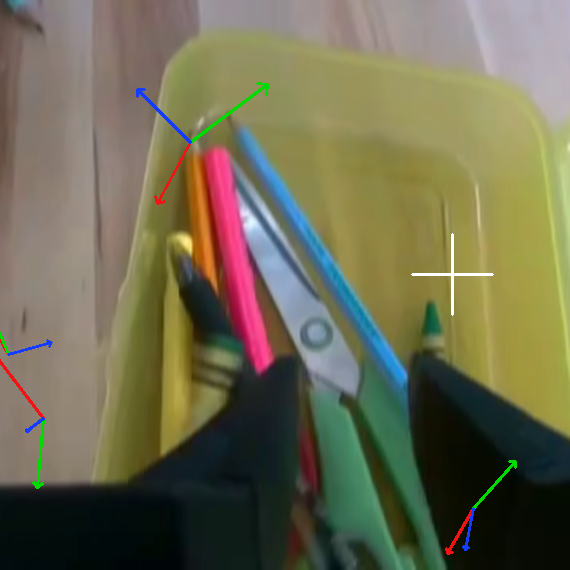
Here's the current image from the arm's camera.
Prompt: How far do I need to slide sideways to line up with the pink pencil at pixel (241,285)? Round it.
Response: Left: 0.03 m.

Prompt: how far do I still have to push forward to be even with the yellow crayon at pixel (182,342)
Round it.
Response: 0.05 m.

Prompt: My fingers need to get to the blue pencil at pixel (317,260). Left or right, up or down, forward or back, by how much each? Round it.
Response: Left: 0.01 m, up: 0.00 m, forward: 0.08 m.

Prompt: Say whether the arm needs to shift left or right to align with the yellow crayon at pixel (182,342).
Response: Left.

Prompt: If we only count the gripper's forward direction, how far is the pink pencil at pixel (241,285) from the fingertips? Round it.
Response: 0.06 m.

